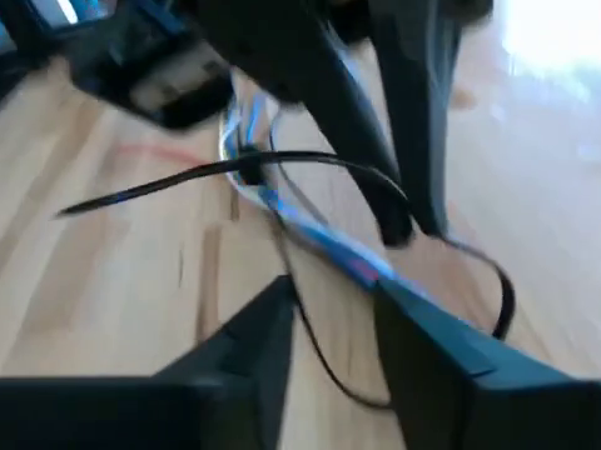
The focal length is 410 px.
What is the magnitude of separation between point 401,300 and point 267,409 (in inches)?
1.53

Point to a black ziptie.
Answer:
[291,156]

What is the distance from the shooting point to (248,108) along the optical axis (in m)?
0.30

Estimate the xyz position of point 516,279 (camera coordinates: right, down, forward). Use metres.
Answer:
(0.084, 0.021, 0.158)

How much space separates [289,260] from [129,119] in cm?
22.0

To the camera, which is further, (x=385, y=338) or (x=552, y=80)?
(x=552, y=80)

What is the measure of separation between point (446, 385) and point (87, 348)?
162 millimetres

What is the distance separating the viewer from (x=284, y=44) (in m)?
0.11

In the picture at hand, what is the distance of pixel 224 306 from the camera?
0.18m

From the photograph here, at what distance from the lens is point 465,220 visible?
18.4 centimetres

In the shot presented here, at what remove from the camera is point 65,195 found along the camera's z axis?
0.27 meters

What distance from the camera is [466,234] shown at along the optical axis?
0.587ft

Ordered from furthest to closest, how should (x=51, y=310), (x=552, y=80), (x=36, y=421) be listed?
1. (x=552, y=80)
2. (x=51, y=310)
3. (x=36, y=421)

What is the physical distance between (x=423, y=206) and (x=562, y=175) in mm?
127

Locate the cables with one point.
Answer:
(311, 231)

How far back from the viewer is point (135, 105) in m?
0.15

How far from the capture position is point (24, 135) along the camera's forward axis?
1.142 feet

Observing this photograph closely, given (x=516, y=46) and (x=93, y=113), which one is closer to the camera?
(x=516, y=46)

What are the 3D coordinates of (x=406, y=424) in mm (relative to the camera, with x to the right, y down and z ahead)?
(21, 40, 81)
